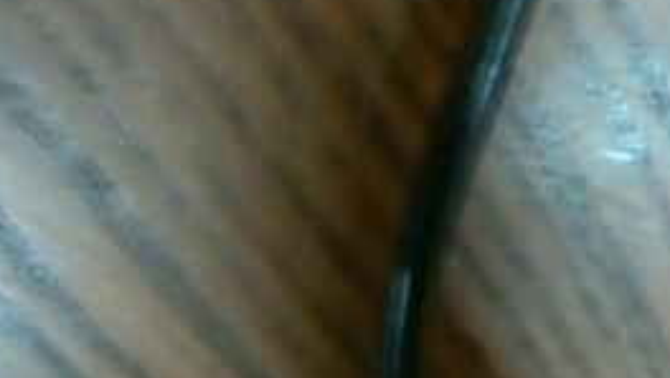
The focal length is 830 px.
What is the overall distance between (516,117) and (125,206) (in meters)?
0.037

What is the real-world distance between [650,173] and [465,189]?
0.062 feet

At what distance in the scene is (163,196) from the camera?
80 millimetres

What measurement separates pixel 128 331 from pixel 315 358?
0.019m

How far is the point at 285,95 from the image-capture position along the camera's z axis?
0.076m

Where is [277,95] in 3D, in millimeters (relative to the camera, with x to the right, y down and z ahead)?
(-5, -8, 76)

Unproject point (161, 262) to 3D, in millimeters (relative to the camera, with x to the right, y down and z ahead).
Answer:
(-16, 7, 82)

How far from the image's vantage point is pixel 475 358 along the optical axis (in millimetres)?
87

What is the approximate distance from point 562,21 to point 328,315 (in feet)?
0.121

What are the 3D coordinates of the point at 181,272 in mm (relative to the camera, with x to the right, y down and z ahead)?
(-14, 8, 83)

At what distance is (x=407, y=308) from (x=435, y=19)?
29 millimetres

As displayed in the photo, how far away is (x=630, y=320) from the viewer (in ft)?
0.282

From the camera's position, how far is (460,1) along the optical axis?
0.074 meters

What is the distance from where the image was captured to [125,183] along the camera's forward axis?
79 millimetres

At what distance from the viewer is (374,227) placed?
81mm

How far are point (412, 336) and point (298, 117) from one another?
0.083 feet

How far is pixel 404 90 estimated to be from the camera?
0.076 m

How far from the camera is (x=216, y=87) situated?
0.250ft
